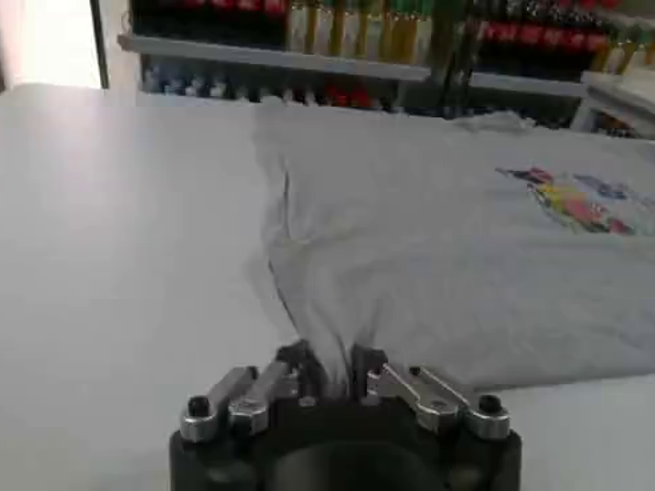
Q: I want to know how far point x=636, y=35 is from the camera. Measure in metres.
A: 1.357 m
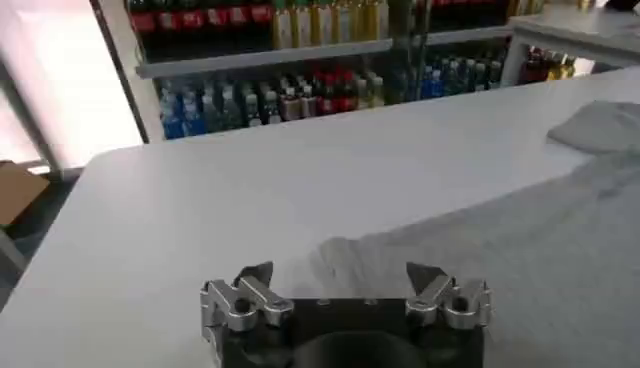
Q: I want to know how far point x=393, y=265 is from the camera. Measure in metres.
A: 0.258 m
